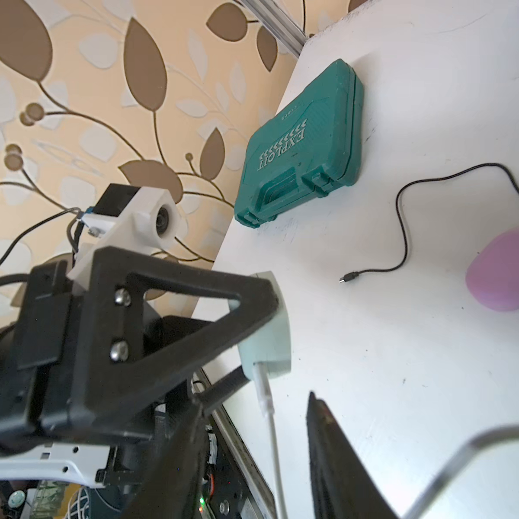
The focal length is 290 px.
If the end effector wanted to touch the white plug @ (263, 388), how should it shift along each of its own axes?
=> right: 0.2 in, down: 0.9 in, forward: 1.2 in
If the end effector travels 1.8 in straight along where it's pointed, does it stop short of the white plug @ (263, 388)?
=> no
